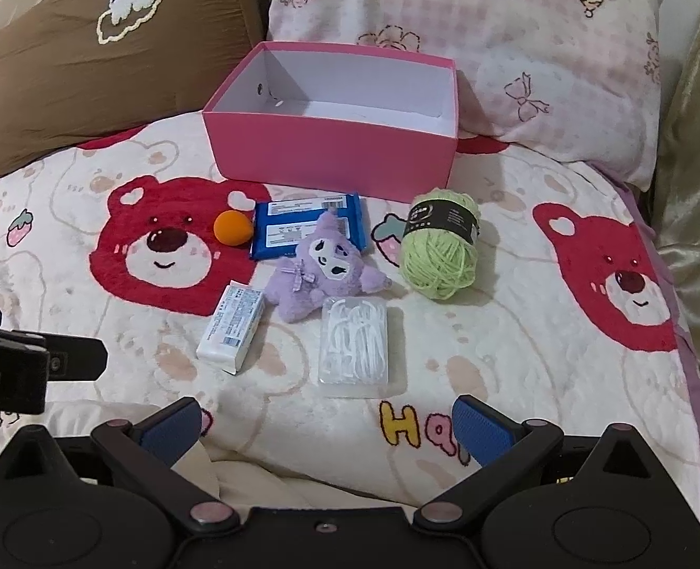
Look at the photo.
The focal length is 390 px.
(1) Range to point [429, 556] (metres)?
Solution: 0.047 m.
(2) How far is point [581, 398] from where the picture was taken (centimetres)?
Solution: 32.8 cm.
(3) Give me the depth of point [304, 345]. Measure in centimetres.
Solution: 36.1 cm.
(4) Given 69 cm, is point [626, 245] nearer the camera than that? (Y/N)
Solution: Y.
